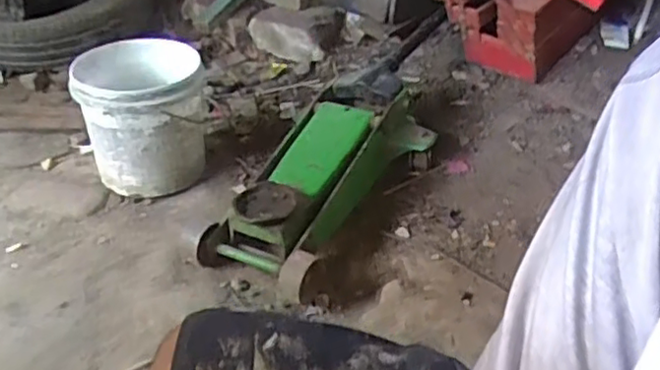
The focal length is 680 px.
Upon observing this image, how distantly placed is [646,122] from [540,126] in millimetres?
1229

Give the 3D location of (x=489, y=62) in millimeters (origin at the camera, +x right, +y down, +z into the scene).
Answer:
(351, -270, 1494)

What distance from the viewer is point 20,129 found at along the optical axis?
164.2 cm

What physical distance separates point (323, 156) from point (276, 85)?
0.44 metres

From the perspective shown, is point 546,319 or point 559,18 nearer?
point 546,319

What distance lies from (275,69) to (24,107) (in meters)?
0.64

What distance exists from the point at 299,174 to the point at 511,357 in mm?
982

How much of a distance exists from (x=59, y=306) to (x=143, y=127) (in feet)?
1.18

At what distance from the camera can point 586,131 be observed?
1411mm

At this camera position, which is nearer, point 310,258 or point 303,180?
point 310,258

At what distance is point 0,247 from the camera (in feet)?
4.28

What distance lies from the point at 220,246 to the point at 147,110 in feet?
1.02

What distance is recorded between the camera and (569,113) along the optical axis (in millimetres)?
1432

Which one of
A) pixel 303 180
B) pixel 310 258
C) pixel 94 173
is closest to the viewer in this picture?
pixel 310 258

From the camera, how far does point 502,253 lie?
1.23 metres

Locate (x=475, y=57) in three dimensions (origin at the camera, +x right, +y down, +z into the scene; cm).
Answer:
(32.5, -28.5, 151.5)

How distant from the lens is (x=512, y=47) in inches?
57.20

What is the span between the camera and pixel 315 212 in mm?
1201

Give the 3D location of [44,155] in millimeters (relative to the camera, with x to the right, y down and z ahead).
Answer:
(-647, -66, 1538)

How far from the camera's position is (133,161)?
4.418 feet

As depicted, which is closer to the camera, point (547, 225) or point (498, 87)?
point (547, 225)

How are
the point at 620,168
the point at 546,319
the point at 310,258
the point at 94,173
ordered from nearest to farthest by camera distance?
the point at 620,168, the point at 546,319, the point at 310,258, the point at 94,173

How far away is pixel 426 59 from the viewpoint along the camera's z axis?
63.24 inches
